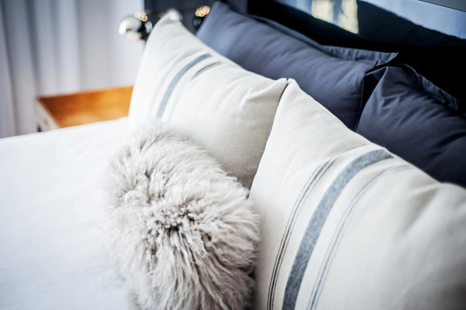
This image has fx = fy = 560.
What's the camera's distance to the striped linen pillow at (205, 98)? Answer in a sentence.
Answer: The scene depth at the striped linen pillow at (205, 98) is 1.70 m.
